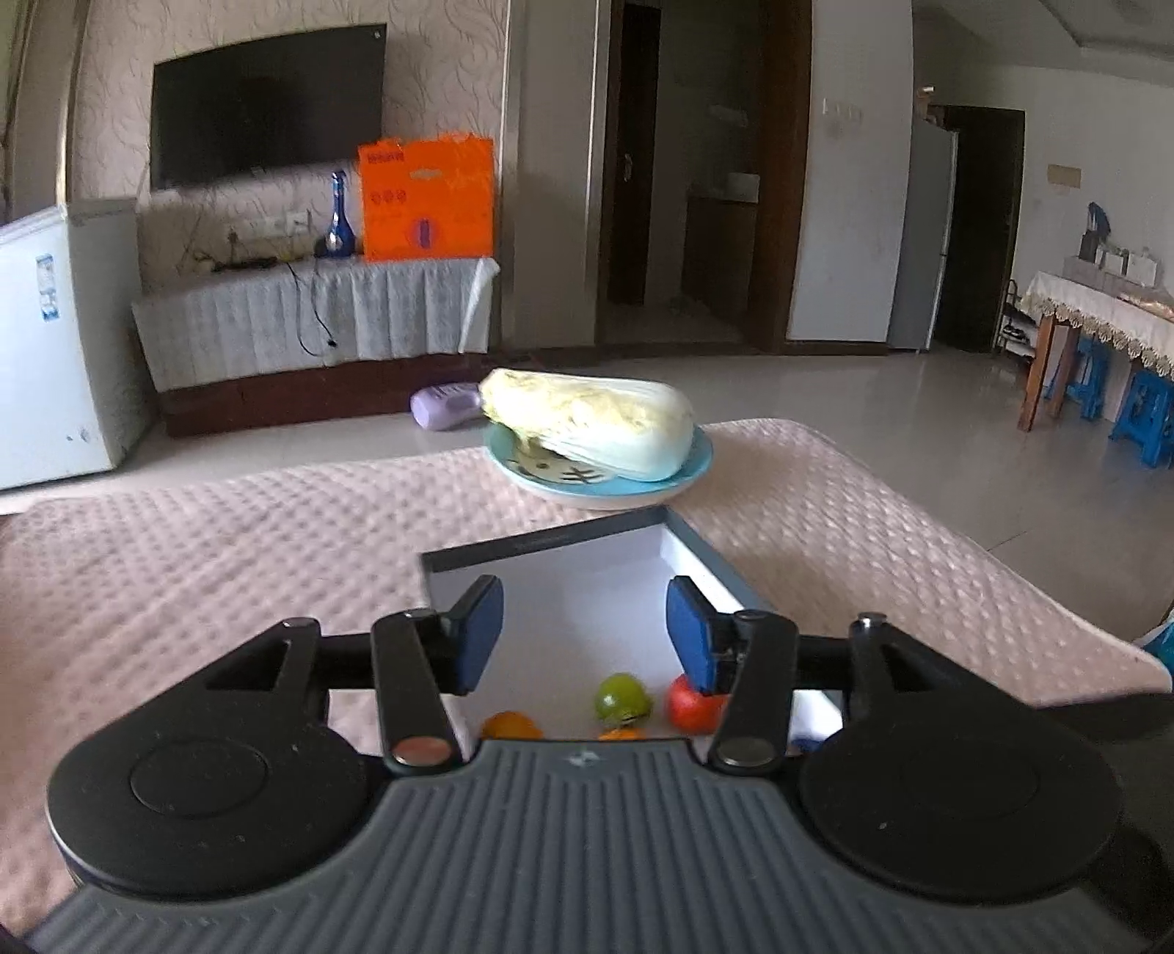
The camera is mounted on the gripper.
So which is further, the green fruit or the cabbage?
the cabbage
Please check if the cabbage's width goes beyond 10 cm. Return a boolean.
false
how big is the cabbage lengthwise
~19.4 cm
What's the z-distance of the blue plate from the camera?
~47.4 cm
